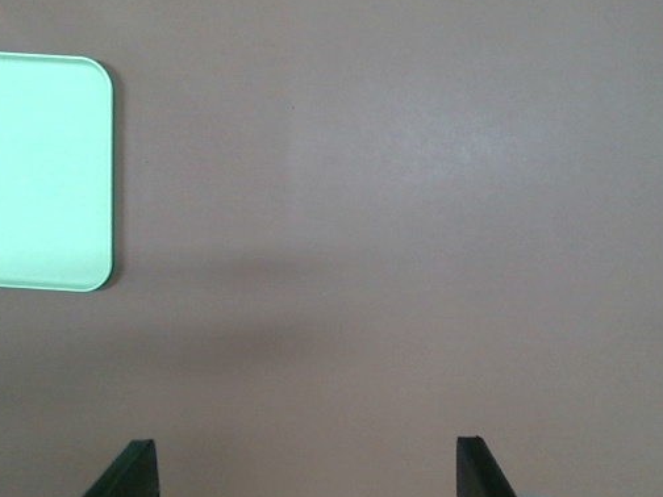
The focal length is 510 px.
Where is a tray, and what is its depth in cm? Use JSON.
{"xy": [15, 126], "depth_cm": 57.7}
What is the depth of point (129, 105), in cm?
57.5
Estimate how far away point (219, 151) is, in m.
0.58
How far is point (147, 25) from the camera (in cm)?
56.3
